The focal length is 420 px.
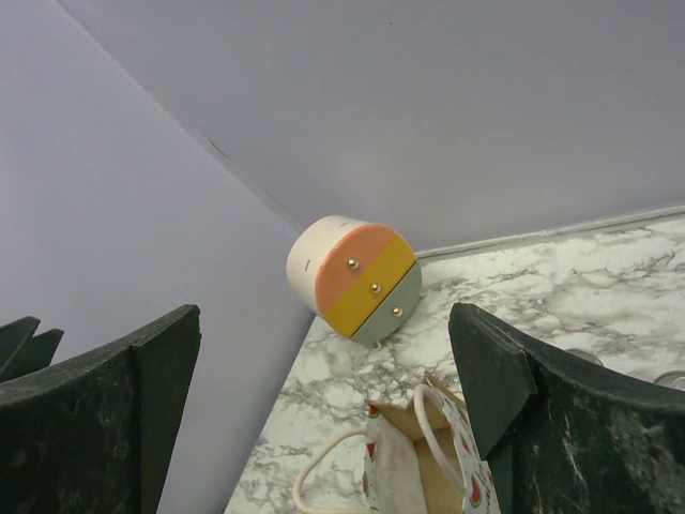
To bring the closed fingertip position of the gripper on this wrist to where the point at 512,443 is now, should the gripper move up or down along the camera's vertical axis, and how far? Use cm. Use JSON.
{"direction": "down", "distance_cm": 2.5}

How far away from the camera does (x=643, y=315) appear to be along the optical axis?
2.044ft

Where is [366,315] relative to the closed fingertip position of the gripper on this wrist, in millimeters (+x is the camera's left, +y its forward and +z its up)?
(-51, 700, -95)

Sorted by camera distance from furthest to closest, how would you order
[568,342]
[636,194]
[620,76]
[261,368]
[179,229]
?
[261,368], [179,229], [636,194], [568,342], [620,76]

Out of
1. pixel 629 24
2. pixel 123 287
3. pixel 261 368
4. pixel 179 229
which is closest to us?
pixel 629 24

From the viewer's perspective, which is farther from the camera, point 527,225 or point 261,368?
point 261,368

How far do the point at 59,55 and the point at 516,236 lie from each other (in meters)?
0.988

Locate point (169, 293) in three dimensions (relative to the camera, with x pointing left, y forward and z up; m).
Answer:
(0.373, 0.895, -0.074)

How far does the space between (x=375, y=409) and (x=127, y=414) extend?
1.849 ft

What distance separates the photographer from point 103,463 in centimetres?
8.6

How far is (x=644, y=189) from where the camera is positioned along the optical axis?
2.333 feet

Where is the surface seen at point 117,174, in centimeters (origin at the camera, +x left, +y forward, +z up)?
(46.5, 85.4, 17.4)

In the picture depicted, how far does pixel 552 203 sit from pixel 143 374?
2.755ft

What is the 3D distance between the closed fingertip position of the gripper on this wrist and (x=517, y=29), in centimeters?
61.6

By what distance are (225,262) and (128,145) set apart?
326 mm

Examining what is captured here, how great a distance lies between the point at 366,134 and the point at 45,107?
60.8 centimetres

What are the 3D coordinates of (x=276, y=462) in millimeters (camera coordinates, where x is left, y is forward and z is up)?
(141, 872, -422)

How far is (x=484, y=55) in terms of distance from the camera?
0.635 metres

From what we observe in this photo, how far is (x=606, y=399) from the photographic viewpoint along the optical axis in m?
0.066

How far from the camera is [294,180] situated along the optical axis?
1.015 metres

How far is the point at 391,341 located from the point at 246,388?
1.205ft

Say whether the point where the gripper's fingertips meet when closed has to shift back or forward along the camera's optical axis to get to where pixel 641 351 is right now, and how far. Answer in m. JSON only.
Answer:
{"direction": "forward", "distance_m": 0.442}

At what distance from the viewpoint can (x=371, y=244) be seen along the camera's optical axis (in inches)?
32.36

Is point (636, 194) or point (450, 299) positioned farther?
point (450, 299)

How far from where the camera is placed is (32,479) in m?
0.067

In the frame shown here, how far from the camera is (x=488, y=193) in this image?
83.8 centimetres

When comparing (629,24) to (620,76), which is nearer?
(629,24)
